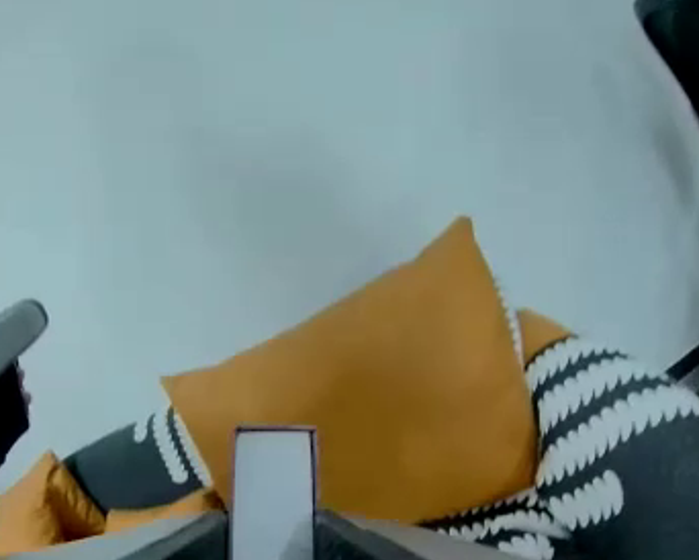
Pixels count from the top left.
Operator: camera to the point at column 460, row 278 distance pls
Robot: 45.3cm
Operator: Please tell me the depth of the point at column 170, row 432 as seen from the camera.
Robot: 53.9cm
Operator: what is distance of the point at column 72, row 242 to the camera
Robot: 49.5cm
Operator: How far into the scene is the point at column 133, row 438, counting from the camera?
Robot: 53.7cm
